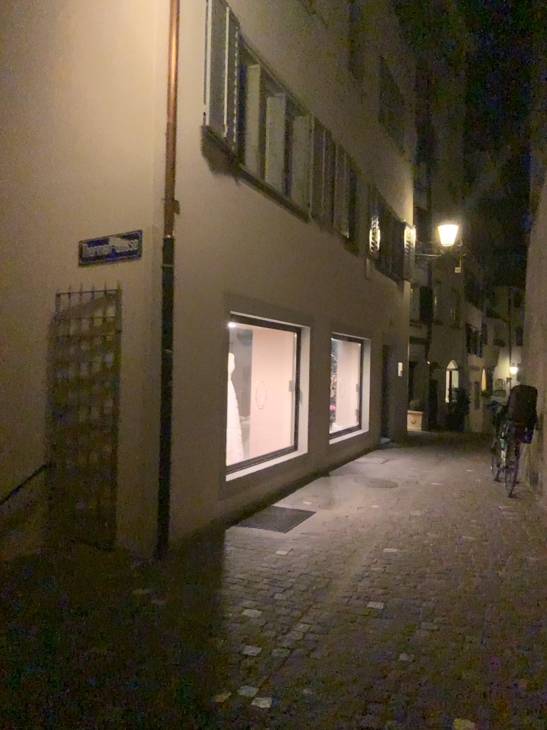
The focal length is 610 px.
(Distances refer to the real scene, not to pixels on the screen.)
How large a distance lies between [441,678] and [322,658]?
2.00ft

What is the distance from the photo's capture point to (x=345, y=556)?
4.76m

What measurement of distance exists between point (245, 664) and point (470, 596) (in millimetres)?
1667

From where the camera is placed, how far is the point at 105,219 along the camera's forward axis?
475 cm

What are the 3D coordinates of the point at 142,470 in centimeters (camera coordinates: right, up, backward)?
(-101, -88, -473)

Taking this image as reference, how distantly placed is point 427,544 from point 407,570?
0.60 metres

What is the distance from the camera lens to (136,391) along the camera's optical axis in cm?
474

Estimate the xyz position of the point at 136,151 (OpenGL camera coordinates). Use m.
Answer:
(-1.07, 1.62, -4.79)

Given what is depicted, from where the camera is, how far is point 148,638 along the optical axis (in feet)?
11.0

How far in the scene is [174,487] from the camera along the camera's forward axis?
494 centimetres

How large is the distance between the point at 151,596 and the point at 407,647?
1.65 meters

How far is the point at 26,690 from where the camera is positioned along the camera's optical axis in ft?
9.20

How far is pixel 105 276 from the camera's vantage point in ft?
15.6

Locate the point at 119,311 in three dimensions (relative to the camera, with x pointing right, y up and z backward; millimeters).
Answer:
(-1193, 361, -4746)

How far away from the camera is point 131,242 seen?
15.5ft

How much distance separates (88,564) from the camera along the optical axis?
175 inches
